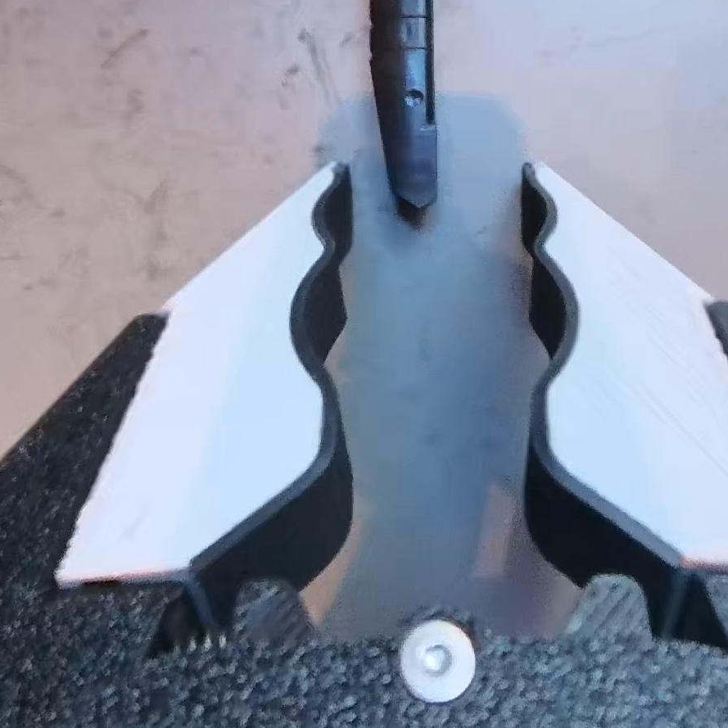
Point (672, 361) lies at roughly 0.08 meters from the camera.
Point (637, 260) lies at roughly 0.10 meters from the camera.
Point (411, 71) lies at roughly 0.14 meters from the camera.
Point (231, 586) lies at roughly 0.07 meters from the camera.
Point (199, 552) lies at roughly 0.07 meters from the camera.
